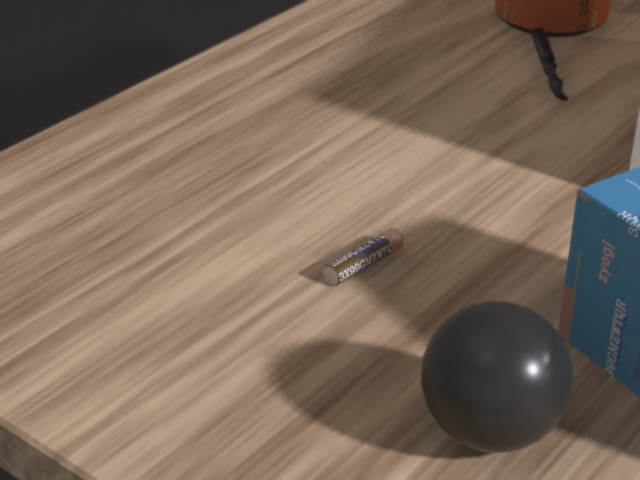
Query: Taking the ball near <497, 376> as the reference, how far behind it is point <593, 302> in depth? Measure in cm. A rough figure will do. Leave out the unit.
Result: 7
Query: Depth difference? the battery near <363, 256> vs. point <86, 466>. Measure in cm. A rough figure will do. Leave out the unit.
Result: 10
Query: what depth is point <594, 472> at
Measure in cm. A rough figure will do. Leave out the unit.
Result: 46
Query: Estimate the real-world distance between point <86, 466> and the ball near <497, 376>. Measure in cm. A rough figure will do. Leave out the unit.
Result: 16
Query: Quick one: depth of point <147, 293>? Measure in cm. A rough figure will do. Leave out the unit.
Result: 56
